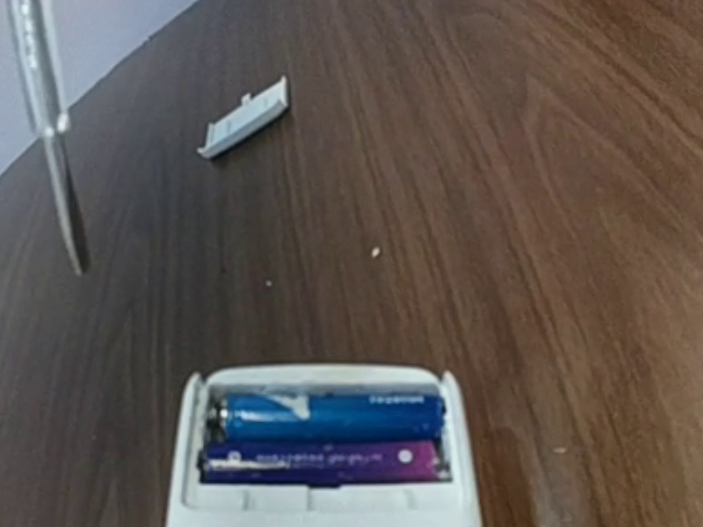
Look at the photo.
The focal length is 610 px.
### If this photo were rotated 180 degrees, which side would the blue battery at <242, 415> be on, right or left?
right

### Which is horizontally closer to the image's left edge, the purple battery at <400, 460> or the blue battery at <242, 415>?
the blue battery

